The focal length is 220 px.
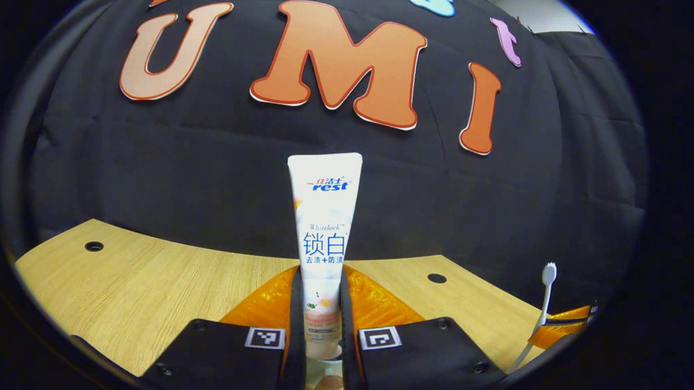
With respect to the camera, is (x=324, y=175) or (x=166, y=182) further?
(x=166, y=182)

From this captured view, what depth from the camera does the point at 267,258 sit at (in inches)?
20.83

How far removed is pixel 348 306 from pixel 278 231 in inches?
17.58

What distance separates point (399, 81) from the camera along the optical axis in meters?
0.460

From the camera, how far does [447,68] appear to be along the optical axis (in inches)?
18.77

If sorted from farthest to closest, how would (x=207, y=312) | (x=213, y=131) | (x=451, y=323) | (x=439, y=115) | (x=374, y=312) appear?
(x=439, y=115) > (x=213, y=131) > (x=207, y=312) > (x=374, y=312) > (x=451, y=323)

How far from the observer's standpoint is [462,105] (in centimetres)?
51.7

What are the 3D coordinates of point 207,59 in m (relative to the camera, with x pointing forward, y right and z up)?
(0.328, -0.306, 0.349)

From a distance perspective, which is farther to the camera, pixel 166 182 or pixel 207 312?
pixel 166 182

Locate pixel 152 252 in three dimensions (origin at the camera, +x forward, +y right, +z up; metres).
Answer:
(0.367, -0.472, -0.180)

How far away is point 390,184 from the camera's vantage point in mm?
546

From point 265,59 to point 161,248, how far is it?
23.37 inches

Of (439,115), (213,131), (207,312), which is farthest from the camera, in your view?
(439,115)

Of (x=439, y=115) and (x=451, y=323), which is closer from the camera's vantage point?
(x=451, y=323)

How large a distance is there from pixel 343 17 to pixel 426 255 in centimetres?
82.7

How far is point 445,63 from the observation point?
1.545 ft

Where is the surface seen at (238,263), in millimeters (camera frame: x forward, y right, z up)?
(471, -262, -200)

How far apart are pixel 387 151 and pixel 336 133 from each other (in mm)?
134

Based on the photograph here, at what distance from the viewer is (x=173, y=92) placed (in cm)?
33.1

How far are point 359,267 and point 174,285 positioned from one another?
46.5cm

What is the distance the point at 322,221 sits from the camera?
118 millimetres

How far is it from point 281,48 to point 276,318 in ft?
1.733

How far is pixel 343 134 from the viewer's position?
0.473 meters
